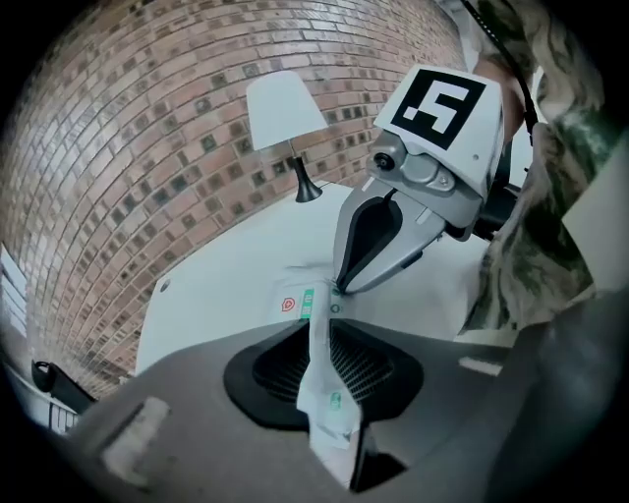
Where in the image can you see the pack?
(330, 393)

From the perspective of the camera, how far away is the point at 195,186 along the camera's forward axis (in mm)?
379

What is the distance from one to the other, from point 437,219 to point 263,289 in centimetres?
26.6

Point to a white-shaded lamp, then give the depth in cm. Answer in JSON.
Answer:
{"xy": [285, 113], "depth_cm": 27.6}

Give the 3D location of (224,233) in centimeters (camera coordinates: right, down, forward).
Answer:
(-33.4, -6.0, 49.4)

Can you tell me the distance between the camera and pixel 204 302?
274mm

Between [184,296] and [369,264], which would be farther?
[184,296]

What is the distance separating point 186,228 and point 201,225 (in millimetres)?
59

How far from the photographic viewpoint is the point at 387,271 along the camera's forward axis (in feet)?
0.364

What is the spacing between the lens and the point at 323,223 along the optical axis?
1.162 ft

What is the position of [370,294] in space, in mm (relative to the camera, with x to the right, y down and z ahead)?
(76, 63, 196)

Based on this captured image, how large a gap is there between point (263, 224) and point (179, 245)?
0.343 m

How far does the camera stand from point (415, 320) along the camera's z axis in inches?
5.99

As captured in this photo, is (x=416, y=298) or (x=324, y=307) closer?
(x=324, y=307)

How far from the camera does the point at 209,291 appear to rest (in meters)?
0.294

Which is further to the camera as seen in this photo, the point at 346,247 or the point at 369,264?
the point at 346,247

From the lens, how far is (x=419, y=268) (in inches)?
7.82

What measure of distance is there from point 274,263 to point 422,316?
10.58 inches

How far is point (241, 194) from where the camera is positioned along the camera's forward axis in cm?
47.1
